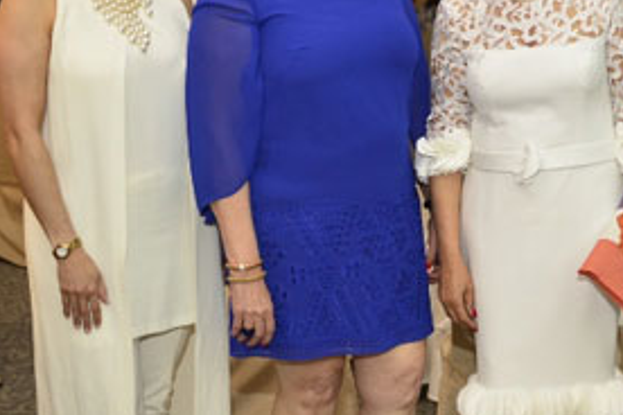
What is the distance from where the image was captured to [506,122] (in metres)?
2.13

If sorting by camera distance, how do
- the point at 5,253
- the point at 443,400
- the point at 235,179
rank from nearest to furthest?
the point at 235,179
the point at 443,400
the point at 5,253

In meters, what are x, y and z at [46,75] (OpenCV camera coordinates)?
(-0.50, -0.25, 2.12)

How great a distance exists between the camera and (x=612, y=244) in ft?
6.87

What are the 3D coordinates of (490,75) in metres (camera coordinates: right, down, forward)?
(0.35, -0.26, 2.10)

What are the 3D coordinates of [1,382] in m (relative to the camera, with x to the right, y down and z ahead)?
(-1.17, 0.66, 4.26)

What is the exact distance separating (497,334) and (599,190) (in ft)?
1.19

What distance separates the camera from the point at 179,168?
2.24 m

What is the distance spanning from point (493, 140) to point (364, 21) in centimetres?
35

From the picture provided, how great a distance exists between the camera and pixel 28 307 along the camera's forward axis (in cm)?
518

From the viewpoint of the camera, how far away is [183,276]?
2.29 metres

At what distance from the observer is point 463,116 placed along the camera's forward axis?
221 centimetres

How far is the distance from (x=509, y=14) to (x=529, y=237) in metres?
0.45

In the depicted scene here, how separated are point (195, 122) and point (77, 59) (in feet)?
0.83

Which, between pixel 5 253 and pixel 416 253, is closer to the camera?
pixel 416 253

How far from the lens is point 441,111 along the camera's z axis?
2.22 metres

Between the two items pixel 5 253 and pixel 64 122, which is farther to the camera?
pixel 5 253

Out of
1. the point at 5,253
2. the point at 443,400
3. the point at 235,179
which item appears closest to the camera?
the point at 235,179

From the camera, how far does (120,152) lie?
2.15m

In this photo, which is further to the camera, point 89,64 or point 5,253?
point 5,253

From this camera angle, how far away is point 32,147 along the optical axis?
2.11m

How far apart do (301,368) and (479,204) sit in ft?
1.67

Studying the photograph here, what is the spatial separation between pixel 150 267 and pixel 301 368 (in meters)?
0.38
